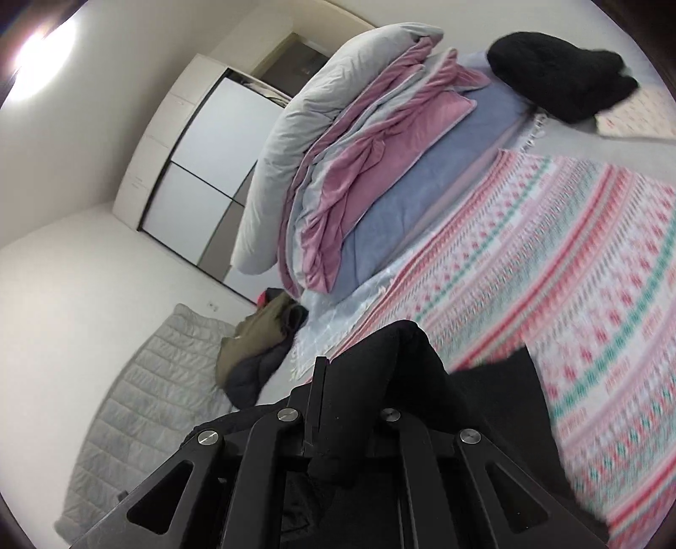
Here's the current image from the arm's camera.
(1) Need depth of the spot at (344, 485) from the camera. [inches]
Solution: 2.6 inches.
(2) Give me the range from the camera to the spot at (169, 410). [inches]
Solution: 39.1 inches.
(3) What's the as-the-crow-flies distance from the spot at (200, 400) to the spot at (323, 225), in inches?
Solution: 43.7 inches.
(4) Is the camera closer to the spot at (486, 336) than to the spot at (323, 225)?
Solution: Yes.
